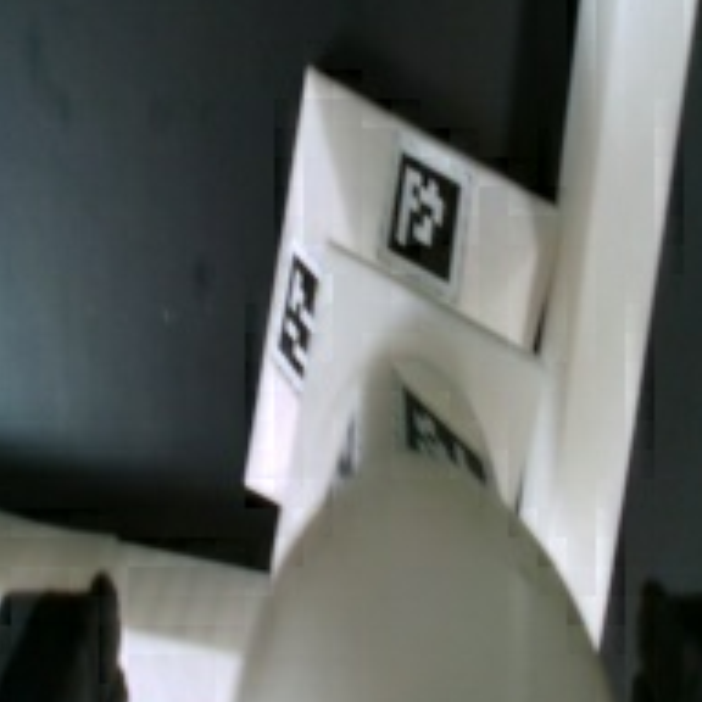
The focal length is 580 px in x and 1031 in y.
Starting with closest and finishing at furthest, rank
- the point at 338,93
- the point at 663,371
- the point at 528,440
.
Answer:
the point at 528,440 → the point at 338,93 → the point at 663,371

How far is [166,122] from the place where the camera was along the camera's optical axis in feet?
0.647

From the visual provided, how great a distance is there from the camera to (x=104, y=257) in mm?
207

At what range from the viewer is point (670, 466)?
0.707 ft

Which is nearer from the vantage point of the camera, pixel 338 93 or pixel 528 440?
pixel 528 440

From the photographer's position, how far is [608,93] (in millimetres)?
168

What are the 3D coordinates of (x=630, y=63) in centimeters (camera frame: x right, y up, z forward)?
(7.8, 4.5, 16.2)

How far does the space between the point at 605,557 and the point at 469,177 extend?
0.082 meters

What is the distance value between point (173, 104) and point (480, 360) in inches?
4.58

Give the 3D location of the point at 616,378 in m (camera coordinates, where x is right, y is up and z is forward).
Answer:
(0.081, -0.005, 0.179)

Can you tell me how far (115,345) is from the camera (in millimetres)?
213

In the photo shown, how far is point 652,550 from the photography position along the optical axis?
22.2 centimetres

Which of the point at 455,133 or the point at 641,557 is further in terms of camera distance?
the point at 641,557

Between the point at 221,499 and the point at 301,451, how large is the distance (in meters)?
0.081

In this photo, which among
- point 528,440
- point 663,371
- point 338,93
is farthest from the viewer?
point 663,371

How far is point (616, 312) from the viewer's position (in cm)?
17.5

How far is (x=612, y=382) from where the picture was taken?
0.180 m

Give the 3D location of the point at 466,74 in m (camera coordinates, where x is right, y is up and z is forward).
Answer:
(0.038, 0.052, 0.192)

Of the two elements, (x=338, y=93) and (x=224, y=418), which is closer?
(x=338, y=93)

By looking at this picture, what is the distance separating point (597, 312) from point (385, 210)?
6.7cm

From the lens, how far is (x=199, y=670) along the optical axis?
0.201 meters

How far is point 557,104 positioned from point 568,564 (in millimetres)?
86
